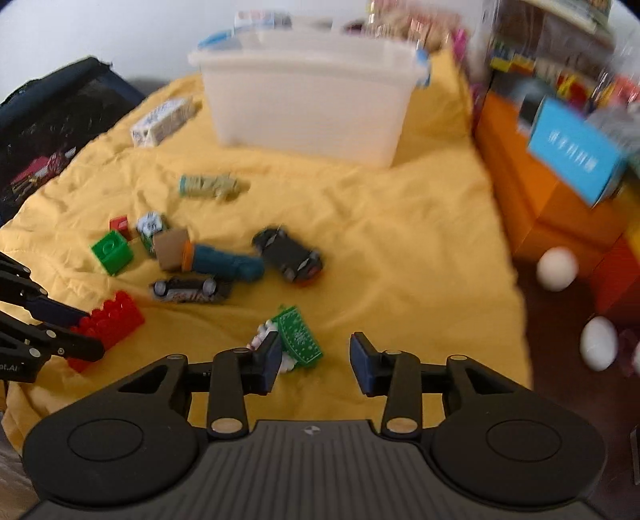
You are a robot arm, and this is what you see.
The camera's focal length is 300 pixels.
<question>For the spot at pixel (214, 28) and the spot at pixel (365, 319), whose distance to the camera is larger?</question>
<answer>the spot at pixel (214, 28)</answer>
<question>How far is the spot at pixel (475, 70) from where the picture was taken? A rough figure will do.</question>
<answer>49 cm</answer>
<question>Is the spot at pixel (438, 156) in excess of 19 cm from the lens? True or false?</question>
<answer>true</answer>
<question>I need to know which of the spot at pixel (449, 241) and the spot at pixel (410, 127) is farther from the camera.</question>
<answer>the spot at pixel (410, 127)</answer>
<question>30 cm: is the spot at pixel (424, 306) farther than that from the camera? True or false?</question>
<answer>false</answer>
